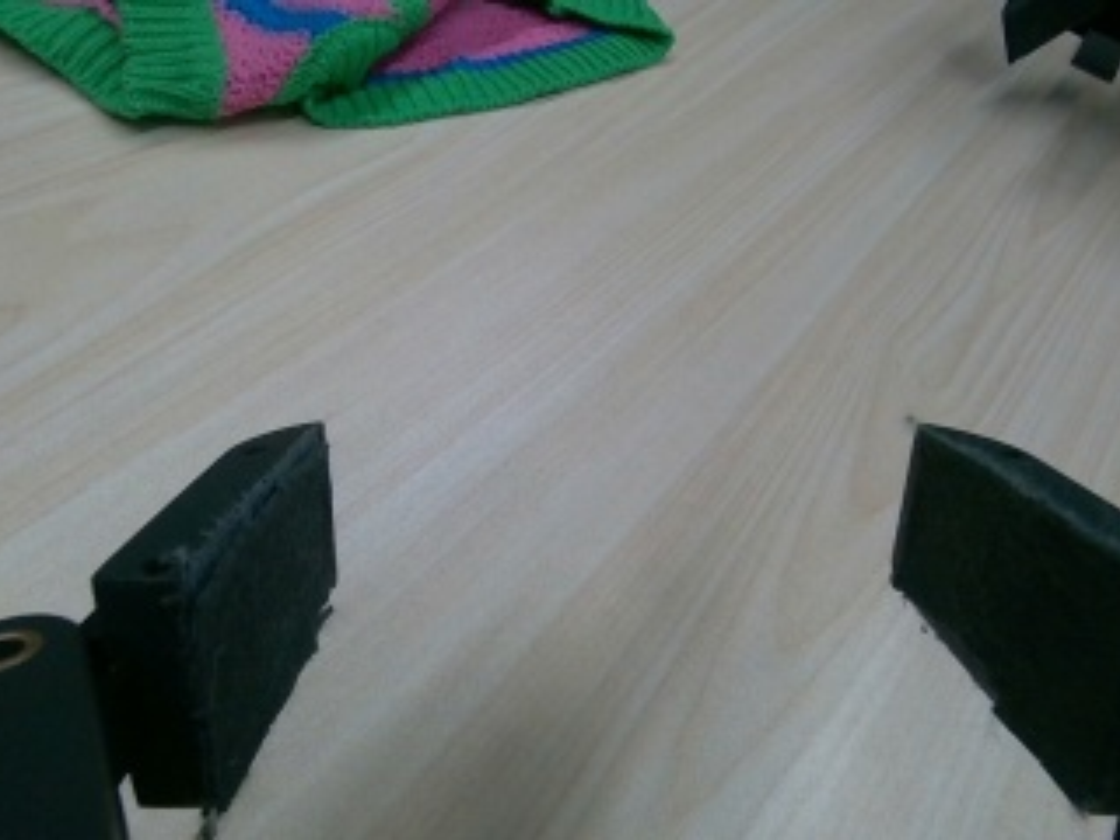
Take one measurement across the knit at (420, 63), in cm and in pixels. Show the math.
Physical size ≈ 18.9 cm
Endpoints: (50, 63), (649, 63)
Size in pixels = 649 - 50 = 599 px
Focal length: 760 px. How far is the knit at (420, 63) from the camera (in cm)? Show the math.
Distance from the camera = focal length × physical size / size in pixels = 760 × 18.9 / 599 = 24.0 cm
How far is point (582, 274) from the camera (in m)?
0.207
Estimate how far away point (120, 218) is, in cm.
18.6
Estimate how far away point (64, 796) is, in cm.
4.6
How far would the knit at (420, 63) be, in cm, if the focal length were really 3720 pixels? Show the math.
Distance from the camera = focal length × physical size / size in pixels = 3720 × 18.9 / 599 = 117.4 cm
